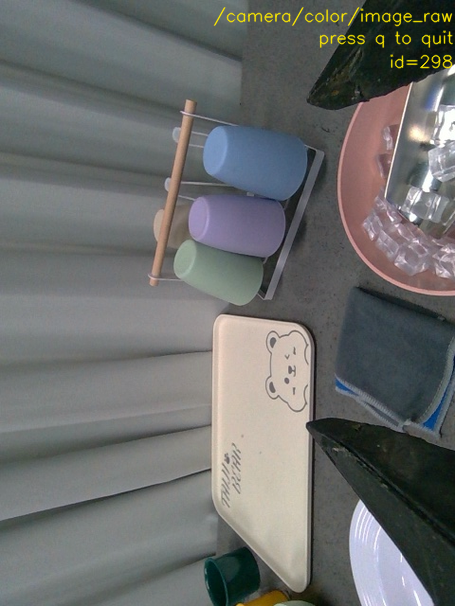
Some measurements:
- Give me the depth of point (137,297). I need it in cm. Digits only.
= 61.5
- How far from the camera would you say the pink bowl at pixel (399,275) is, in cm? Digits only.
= 29.7
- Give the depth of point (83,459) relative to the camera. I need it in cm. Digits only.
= 58.7
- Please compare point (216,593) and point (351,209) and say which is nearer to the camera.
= point (351,209)
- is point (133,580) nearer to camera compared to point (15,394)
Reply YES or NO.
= NO
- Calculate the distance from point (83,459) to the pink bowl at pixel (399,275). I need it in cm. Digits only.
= 53.6
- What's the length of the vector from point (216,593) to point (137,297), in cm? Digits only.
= 52.0
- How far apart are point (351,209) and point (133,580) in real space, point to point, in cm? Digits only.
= 73.1
